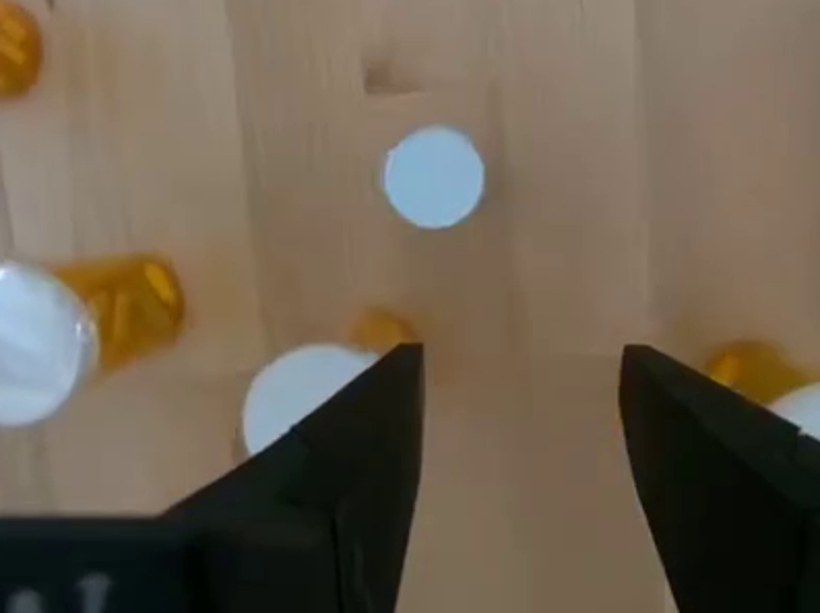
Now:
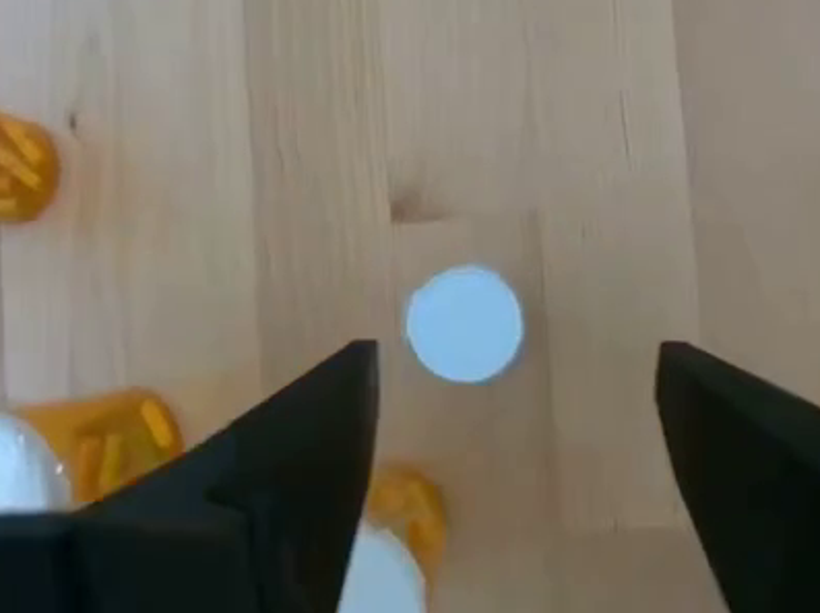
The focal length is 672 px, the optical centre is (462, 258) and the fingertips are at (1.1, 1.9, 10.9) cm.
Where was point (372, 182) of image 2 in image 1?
[346, 57]
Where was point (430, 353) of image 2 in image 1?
[403, 204]
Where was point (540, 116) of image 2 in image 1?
out of view
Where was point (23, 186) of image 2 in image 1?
[10, 63]
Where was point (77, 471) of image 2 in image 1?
[97, 316]
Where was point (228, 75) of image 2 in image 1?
out of view
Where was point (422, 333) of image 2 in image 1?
[396, 186]
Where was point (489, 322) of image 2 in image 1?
[455, 175]
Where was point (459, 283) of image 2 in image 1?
[429, 142]
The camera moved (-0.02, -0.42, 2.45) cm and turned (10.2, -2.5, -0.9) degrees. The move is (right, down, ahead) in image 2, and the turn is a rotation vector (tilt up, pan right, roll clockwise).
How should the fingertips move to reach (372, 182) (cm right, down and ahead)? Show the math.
In image 1: (346, 57)
Lens distortion: small, but the parallax is too slight for a reliable depth
Depth by eye ≈ 21.6 cm
Right of the camera = (x − centre x) × depth / focal length = (372 − 462) × 21.6 / 672 = -2.9 cm
Down from the camera = (y − centre y) × depth / focal length = (182 − 258) × 21.6 / 672 = -2.4 cm
Offset = (right, down, depth) − fingertips = (-2.9, -2.4, 21.6) − (1.1, 1.9, 10.9) = (-4.0, -4.3, 10.7) cm
Between the fingers? no
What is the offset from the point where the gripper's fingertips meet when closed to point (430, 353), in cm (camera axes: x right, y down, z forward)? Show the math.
In image 1: (403, 204)
Lens distortion: small
With the camera's turn undone = (403, 204) rotated by (-10.2, 2.5, 0.9) degrees = (432, 323)
Disparity in y = 323 − 353 = -30 px
Pixels from centre = 323 − 258 = 65 px
Depth = (focal length × move down − pixels from centre × move ahead) / disparity = (672 × (-0.42) − 65 × 2.45) / (-30) = (-282.24 − 159.25) / (-30) = -441.49 / (-30) = 14.7 cm
Right of the camera = (x − centre x) × depth / focal length = (430 − 462) × 14.7 / 672 = -0.7 cm
Down from the camera = (y − centre y) × depth / focal length = (353 − 258) × 14.7 / 672 = 2.1 cm
Offset = (right, down, depth) − fingertips = (-0.7, 2.1, 14.7) − (1.1, 1.9, 10.9) = (-1.8, 0.2, 3.8) cm
Between the fingers? no
